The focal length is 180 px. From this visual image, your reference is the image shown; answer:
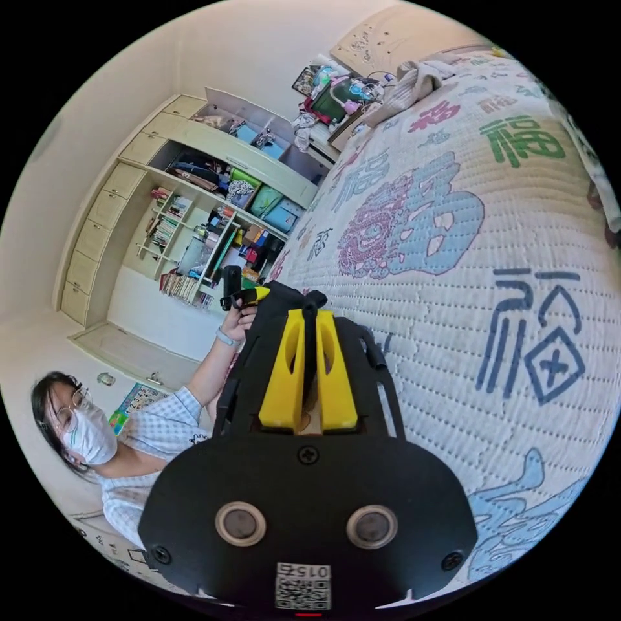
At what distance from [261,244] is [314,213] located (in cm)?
169.5

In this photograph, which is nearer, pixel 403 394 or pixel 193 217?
pixel 403 394

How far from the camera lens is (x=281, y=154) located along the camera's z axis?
6.132 ft

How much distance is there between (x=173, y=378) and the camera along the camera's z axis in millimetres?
1671

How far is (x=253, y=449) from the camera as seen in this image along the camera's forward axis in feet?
0.15

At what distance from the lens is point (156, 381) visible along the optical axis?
56.15 inches

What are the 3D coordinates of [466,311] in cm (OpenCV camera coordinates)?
(9.5, -0.2, 8.6)

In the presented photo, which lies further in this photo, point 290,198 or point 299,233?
point 290,198

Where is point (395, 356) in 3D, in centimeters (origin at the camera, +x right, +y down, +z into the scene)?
(6.2, 3.0, 12.1)

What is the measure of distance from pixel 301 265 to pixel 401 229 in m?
0.24

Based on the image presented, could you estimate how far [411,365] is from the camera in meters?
0.11

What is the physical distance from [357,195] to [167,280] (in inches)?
87.68

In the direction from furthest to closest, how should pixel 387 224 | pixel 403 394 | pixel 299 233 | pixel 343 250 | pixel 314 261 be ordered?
pixel 299 233, pixel 314 261, pixel 343 250, pixel 387 224, pixel 403 394

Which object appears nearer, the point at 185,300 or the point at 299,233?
the point at 299,233

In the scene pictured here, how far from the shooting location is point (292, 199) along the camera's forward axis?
200.1cm

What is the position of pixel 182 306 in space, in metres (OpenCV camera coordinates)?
(-1.818, -0.116, 2.182)

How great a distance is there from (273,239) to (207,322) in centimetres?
150.5

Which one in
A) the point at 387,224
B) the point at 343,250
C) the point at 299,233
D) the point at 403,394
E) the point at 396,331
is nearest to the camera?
the point at 403,394

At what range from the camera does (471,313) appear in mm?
82

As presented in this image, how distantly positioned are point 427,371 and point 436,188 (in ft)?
0.56

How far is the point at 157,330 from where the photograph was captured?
205.4 centimetres

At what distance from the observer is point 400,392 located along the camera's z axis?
107 millimetres

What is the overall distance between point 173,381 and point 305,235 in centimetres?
217.1
